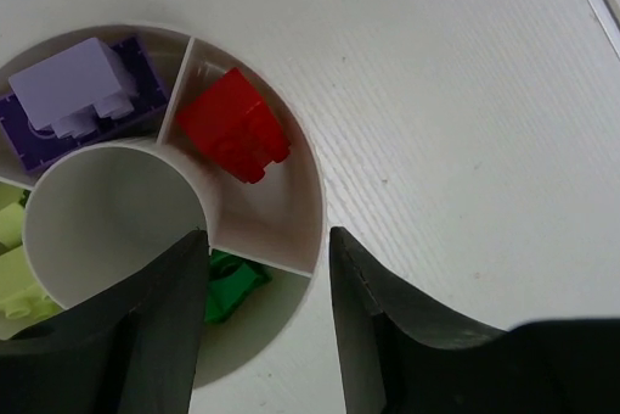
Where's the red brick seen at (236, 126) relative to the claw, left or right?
Left!
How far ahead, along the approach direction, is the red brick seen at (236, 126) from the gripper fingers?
About 5.4 centimetres, forward only.
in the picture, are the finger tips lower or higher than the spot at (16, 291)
The finger tips are higher in the picture.
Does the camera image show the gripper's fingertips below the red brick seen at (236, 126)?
Yes.
